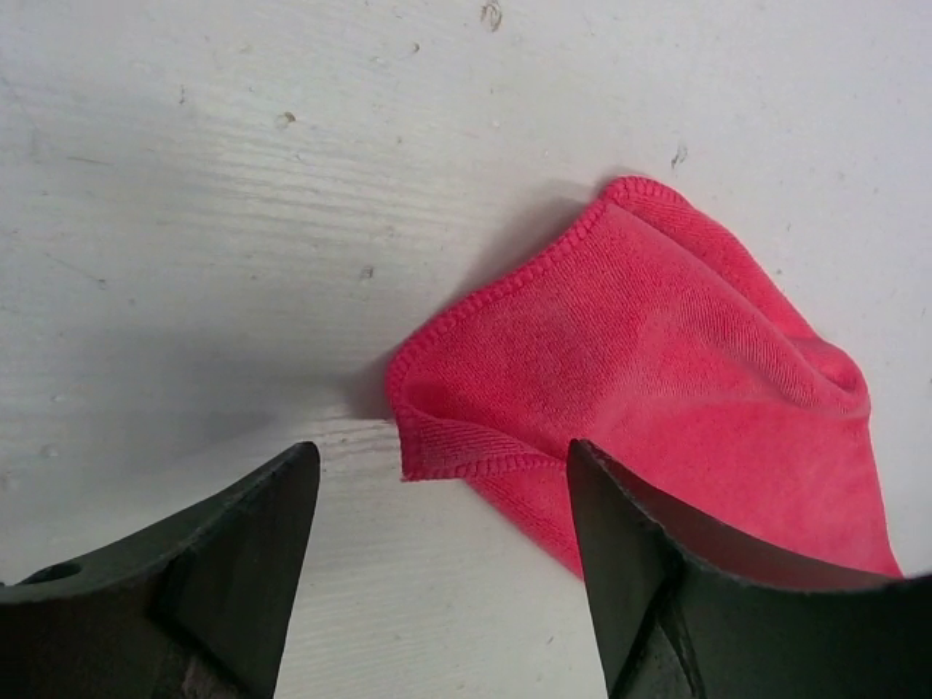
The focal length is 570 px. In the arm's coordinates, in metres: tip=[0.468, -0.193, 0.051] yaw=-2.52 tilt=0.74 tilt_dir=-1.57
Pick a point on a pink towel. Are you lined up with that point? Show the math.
Pink towel: pixel (642, 338)
Spot straight below the gripper: (423, 430)
Offset right in the image: about 0.086 m
Offset up in the image: about 0.016 m
Image right, in the arm's axes = (cos(yaw), sin(yaw)) = (cos(-2.52), sin(-2.52)) = (-0.813, -0.582)
Image up, in the arm's axes = (-sin(yaw), cos(yaw)) = (0.582, -0.813)
Move = offset right * image right + offset up * image up = 0.086 * (-0.813, -0.582) + 0.016 * (0.582, -0.813) = (-0.061, -0.063) m
Goal = tip + move = (0.468, -0.193) + (-0.061, -0.063) = (0.407, -0.256) m
Distance to move = sqrt((-0.061)^2 + (-0.063)^2) = 0.088 m
Lined up (within 0.02 m)? 0.088 >= 0.02, so no
